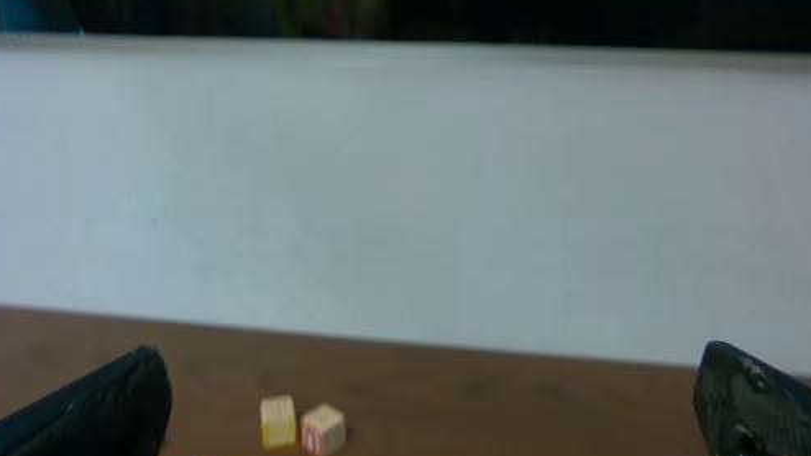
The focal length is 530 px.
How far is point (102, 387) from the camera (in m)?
0.080
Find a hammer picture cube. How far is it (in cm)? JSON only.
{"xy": [322, 420], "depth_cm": 49.6}
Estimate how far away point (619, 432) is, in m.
0.543
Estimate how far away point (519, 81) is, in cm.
59.9
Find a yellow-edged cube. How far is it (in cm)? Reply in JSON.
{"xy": [274, 409], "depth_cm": 50.9}
